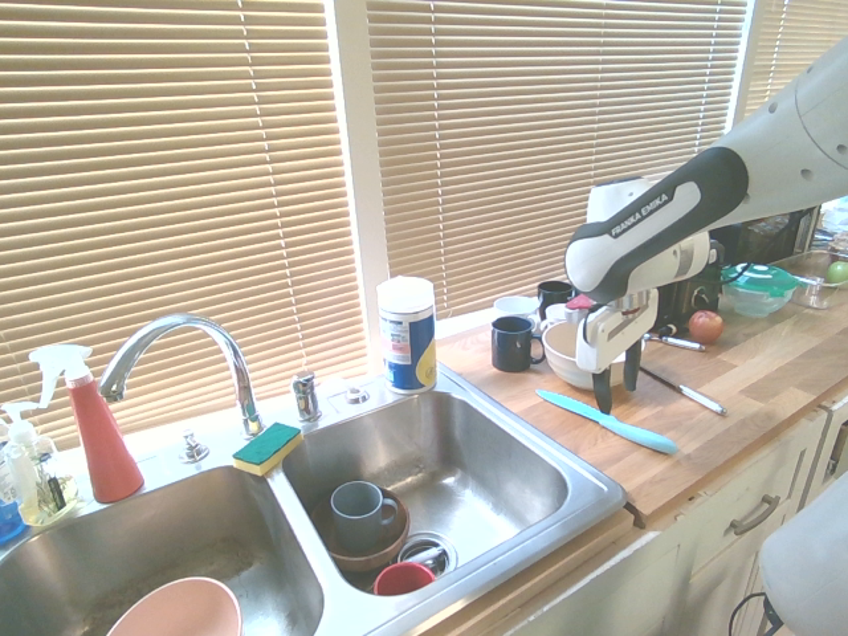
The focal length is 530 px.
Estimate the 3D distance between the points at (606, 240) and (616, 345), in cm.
23.0
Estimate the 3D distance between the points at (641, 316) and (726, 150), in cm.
38.7
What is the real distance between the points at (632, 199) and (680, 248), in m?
0.097
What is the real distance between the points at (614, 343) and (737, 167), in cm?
34.8
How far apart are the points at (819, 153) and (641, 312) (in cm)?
42.1
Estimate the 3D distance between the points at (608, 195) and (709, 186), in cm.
23.0
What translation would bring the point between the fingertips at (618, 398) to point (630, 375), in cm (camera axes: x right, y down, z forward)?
2.5, -3.4, 1.6
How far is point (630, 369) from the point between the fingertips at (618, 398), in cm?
5.2
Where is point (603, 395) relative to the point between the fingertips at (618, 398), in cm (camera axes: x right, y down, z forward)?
-4.0, -1.1, -4.8
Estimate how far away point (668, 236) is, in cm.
52.1
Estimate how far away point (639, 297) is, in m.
0.741
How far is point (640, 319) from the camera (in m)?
0.814
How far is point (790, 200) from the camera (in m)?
0.454
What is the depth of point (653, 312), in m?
0.843
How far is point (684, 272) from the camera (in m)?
0.641
